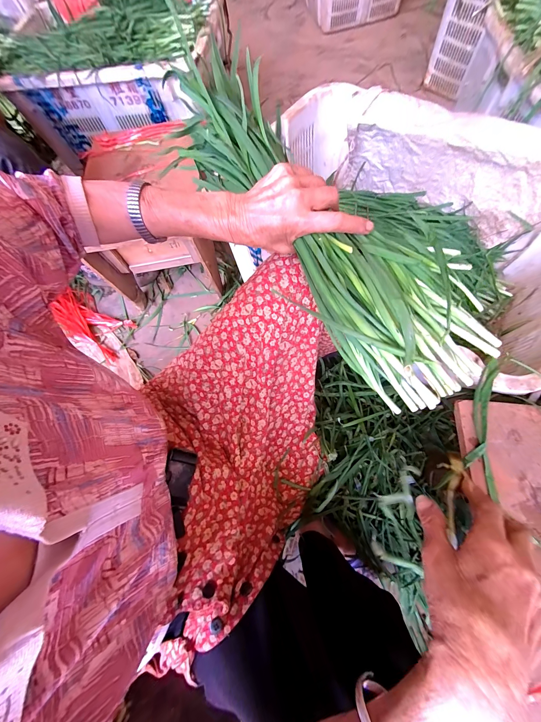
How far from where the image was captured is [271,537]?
1.290 ft

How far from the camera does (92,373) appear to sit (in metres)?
0.23

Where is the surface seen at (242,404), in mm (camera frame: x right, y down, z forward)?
(-46, 70, 424)

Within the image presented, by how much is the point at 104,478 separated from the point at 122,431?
5.2cm

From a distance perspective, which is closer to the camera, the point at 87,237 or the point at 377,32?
the point at 87,237

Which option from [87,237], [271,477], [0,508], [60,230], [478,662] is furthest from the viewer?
[271,477]

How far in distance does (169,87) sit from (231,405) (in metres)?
0.92

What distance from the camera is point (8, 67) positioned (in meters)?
0.87

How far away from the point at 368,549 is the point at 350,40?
227.3cm

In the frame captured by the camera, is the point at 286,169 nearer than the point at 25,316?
No

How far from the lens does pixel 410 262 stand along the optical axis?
278 mm

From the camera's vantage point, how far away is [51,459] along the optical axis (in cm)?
16.2

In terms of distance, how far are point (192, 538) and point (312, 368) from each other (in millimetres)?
286

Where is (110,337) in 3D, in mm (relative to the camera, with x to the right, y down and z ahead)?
(-536, -78, 876)

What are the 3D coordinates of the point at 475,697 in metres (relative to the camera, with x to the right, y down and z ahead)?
(0.114, 0.187, 0.146)

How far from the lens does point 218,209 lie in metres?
0.29

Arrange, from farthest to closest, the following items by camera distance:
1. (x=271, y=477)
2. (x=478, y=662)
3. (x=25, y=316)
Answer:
(x=271, y=477) → (x=25, y=316) → (x=478, y=662)

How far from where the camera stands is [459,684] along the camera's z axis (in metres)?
0.15

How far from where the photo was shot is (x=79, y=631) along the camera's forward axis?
154mm

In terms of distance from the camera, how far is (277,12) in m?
1.42

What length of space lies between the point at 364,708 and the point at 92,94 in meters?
1.34

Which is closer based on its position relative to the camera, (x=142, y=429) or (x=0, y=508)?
(x=0, y=508)

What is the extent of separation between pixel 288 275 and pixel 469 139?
0.51 metres
